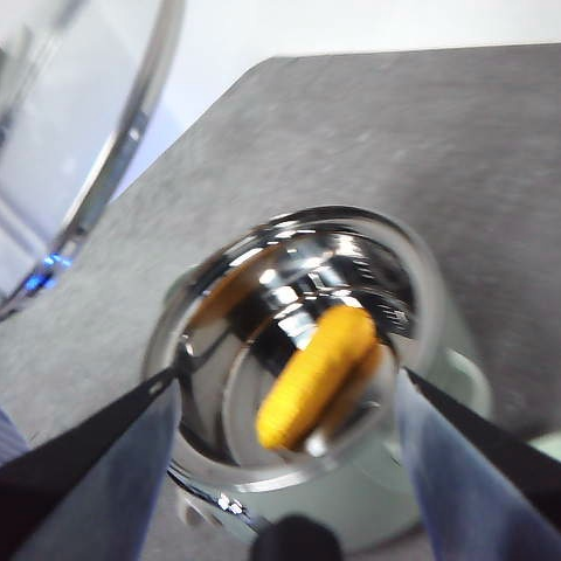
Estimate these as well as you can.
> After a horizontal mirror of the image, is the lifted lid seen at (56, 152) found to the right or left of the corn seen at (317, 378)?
Right
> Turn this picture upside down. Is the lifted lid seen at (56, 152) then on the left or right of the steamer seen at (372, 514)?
Right
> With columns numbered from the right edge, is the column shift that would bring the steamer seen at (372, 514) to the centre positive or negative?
Positive
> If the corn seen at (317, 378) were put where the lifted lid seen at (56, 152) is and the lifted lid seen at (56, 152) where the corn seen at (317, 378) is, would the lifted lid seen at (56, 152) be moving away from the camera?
Yes
